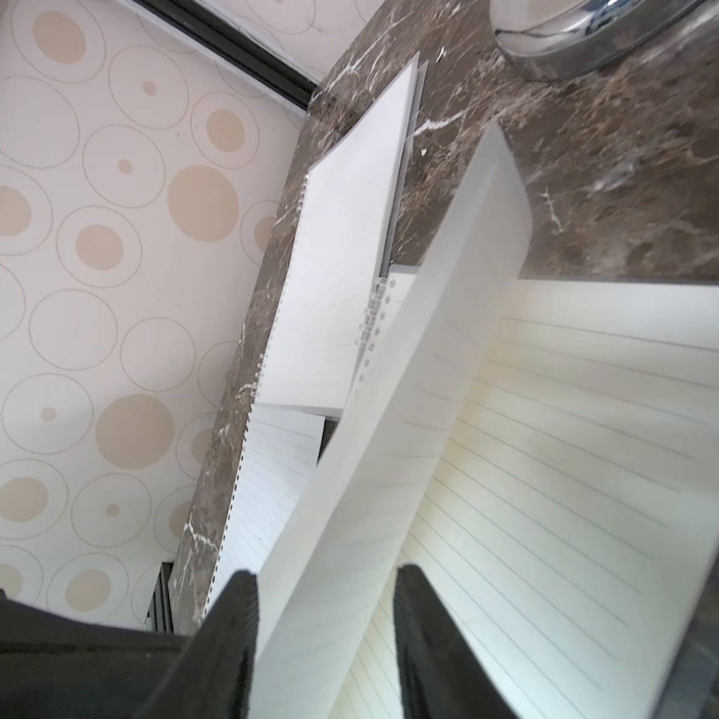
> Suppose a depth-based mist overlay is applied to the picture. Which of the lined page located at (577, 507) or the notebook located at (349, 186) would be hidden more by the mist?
The notebook.
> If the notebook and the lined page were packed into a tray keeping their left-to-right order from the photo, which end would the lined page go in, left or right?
Right.
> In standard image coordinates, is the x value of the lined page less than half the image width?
No.
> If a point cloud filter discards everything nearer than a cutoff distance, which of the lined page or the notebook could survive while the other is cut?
The notebook.
